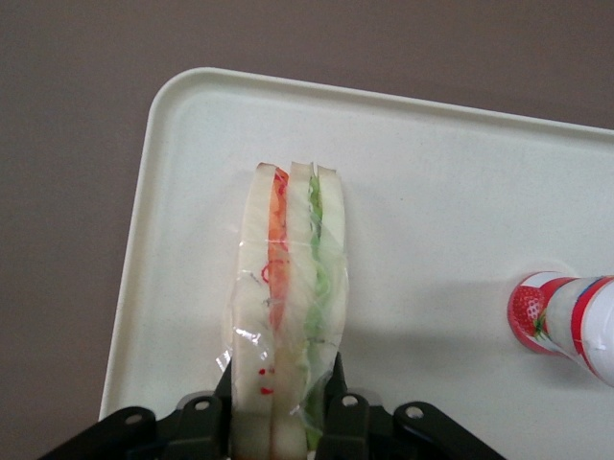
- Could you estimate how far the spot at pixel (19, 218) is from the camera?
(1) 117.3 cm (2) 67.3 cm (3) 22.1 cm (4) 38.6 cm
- 3
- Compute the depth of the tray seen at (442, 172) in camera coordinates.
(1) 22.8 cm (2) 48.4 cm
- 1
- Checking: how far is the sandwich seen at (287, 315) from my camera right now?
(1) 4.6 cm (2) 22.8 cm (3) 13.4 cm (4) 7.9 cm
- 3
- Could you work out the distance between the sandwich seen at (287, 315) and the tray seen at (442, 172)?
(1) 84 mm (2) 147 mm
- 2
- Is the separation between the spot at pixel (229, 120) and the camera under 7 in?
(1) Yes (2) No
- 2
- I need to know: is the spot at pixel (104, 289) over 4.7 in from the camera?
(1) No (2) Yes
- 2
